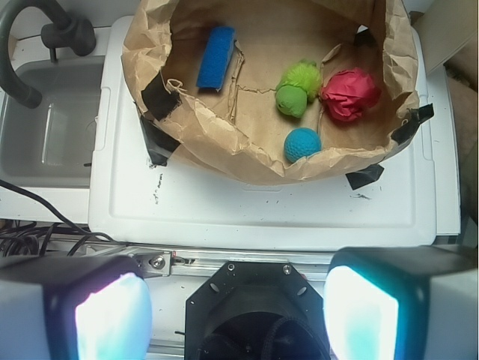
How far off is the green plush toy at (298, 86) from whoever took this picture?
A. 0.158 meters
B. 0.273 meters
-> B.
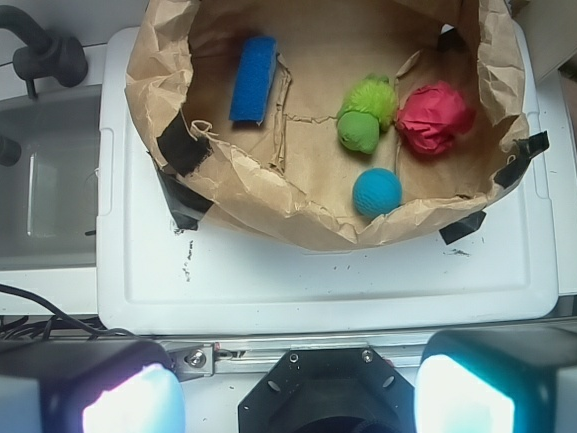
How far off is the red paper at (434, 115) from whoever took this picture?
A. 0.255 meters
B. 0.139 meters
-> A.
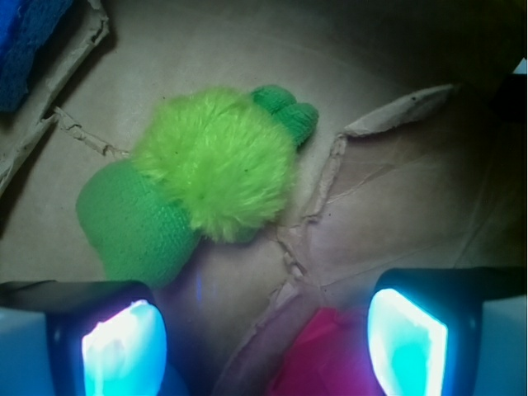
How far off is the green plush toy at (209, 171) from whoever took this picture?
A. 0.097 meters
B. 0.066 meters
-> B.
